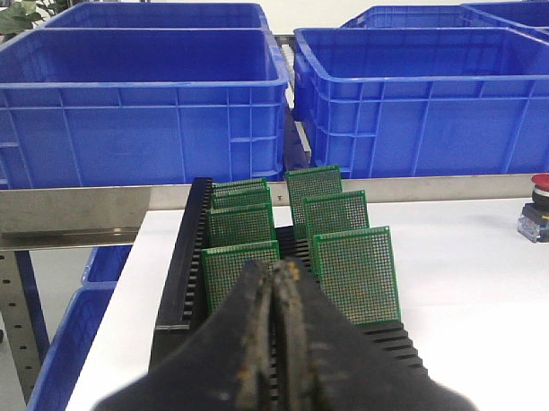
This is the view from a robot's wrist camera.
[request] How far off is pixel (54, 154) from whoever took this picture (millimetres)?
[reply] I'd say 574 mm.
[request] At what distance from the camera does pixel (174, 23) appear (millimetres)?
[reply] 1068 mm or so.
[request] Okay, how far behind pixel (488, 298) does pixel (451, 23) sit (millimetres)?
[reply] About 1332 mm.
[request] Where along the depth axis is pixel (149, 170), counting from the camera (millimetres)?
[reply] 601 mm, roughly.
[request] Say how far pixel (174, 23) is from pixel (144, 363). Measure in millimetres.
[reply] About 924 mm apart.
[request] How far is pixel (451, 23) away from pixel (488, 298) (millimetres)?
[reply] It comes to 1647 mm.
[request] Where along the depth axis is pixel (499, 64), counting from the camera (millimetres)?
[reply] Around 864 mm.
